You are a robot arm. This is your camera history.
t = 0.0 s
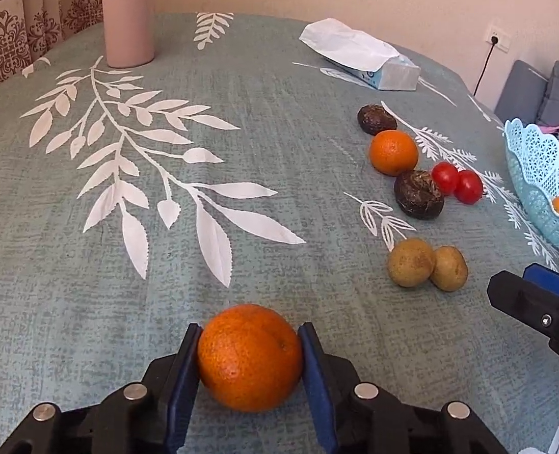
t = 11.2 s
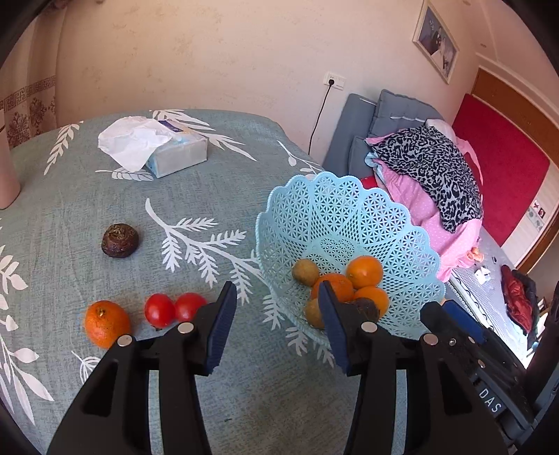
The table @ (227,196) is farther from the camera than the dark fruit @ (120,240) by 4.4 in.
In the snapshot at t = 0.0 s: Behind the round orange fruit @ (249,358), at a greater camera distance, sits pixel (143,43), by 9.0 in.
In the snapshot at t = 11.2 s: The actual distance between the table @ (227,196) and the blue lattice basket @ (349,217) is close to 6.4 in.
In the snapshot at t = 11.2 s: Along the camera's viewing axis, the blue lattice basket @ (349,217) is 10.8 in out.
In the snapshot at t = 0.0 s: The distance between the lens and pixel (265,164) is 8.6 in.
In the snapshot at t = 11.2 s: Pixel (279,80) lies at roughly 37.9 in from the camera.
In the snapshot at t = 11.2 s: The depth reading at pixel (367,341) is 2.7 in.
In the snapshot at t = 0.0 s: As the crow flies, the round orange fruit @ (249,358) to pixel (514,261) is 9.4 in.
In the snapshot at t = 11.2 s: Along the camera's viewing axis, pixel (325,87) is 43.6 in out.
